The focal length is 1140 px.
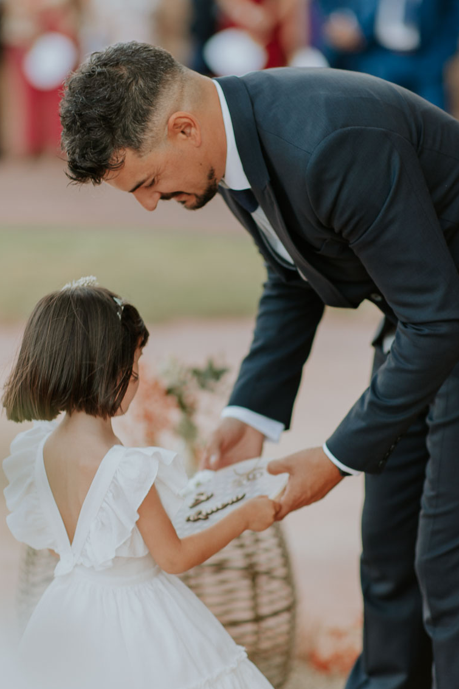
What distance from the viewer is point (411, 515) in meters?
2.22

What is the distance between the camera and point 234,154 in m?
1.87

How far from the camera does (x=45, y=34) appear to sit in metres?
10.6

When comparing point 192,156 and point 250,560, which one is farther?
point 250,560

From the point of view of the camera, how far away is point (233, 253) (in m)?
7.94

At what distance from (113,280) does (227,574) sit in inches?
148

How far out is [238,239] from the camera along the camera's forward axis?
8.41 meters

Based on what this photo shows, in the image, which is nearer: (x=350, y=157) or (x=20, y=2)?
(x=350, y=157)

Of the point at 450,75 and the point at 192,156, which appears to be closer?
the point at 192,156

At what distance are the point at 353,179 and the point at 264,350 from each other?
0.65 meters

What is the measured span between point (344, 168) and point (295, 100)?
0.17 metres

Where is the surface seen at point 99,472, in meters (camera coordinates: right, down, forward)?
(-0.21, 0.21, 1.87)

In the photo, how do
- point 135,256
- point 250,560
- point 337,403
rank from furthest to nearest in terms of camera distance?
1. point 135,256
2. point 337,403
3. point 250,560

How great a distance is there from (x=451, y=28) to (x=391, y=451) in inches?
249

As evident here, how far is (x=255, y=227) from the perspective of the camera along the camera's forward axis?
6.99ft

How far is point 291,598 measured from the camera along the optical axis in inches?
108

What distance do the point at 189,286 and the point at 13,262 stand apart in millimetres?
1291

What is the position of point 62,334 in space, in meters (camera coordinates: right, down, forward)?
(-0.28, -0.02, 1.92)

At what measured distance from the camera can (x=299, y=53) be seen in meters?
10.1

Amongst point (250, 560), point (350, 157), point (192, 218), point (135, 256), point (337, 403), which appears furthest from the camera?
point (192, 218)

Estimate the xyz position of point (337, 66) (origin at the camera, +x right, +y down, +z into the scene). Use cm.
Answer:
(84, -216, 889)

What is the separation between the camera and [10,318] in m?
6.43

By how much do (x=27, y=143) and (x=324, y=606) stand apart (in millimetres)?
8604
